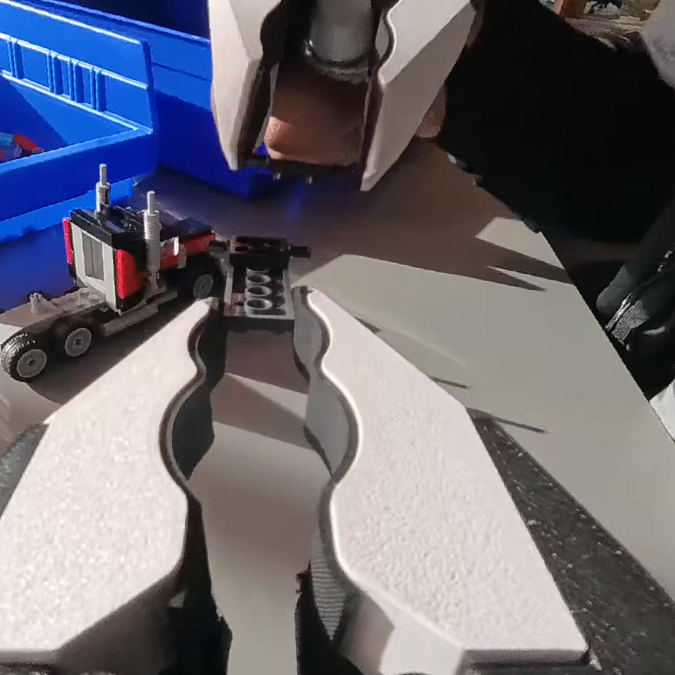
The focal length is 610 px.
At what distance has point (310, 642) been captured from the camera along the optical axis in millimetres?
190

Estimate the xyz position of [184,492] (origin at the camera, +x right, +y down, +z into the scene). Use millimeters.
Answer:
(-21, 21, 80)

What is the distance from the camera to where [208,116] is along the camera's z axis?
433mm

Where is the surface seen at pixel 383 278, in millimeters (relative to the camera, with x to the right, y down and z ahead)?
(25, -36, 396)

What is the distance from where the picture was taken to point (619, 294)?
1.228 feet

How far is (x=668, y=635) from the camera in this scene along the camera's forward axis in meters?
0.069

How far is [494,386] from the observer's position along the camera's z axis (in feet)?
1.057

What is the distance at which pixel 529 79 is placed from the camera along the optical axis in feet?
1.076

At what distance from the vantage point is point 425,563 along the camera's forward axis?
0.074 metres

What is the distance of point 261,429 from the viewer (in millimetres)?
264

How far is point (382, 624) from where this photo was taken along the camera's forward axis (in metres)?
0.067
